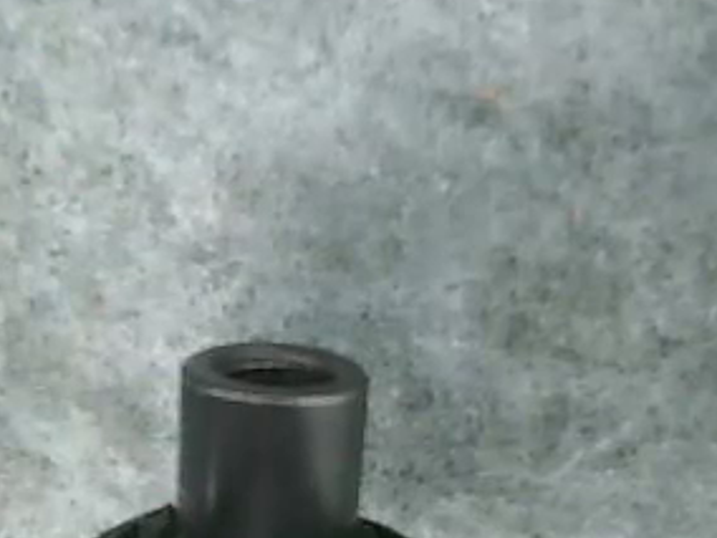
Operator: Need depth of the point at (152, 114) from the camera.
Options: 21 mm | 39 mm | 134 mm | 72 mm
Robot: 134 mm
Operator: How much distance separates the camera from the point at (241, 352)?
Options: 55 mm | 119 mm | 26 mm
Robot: 119 mm
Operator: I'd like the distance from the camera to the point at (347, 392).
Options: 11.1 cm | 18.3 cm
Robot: 11.1 cm
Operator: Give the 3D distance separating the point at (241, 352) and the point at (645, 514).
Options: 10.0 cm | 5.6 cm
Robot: 5.6 cm
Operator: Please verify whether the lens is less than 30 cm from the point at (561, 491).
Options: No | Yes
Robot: Yes
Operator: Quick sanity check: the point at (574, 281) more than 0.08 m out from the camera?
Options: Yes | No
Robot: Yes
